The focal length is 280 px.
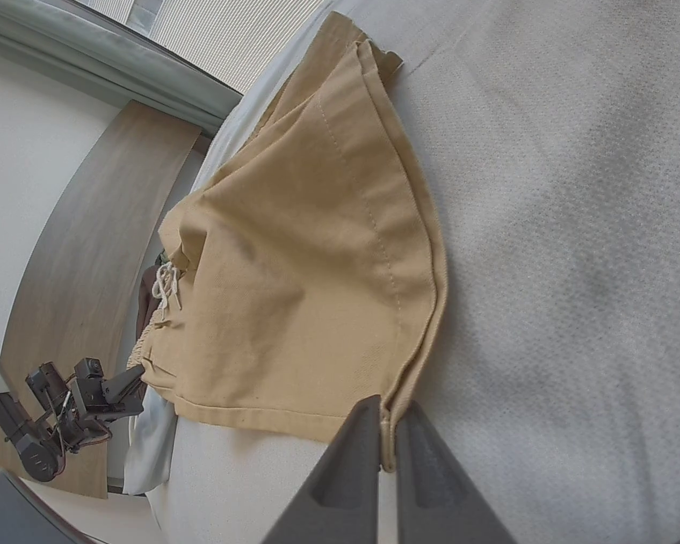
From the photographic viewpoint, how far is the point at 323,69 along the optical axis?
0.648 ft

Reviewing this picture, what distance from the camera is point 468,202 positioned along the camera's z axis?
0.08 m

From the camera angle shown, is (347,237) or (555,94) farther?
(347,237)

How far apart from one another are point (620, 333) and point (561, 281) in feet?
0.06

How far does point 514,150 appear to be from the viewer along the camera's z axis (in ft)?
0.23

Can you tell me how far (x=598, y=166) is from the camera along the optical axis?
0.160 feet

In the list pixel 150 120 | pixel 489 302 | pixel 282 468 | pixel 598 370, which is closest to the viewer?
pixel 598 370

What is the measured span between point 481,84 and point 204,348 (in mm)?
192

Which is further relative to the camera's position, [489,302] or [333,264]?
[333,264]

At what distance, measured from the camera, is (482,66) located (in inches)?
3.43

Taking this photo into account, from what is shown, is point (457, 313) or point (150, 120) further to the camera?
point (150, 120)

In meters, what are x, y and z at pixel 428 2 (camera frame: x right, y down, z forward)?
(0.056, -0.192, 0.139)

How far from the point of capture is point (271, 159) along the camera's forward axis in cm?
11.9

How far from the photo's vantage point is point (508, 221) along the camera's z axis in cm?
6.9

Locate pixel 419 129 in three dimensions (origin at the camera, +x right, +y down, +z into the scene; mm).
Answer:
(34, -63, 110)

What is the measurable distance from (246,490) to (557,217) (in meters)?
0.21

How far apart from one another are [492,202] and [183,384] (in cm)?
19.6

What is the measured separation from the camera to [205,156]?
121.9 cm

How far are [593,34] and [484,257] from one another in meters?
0.09

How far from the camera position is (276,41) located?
0.88 meters

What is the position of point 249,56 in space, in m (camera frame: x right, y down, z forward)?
(-0.402, -0.863, 0.934)

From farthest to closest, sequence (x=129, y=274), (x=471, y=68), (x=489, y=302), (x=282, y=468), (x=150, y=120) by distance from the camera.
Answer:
(x=150, y=120), (x=129, y=274), (x=282, y=468), (x=471, y=68), (x=489, y=302)
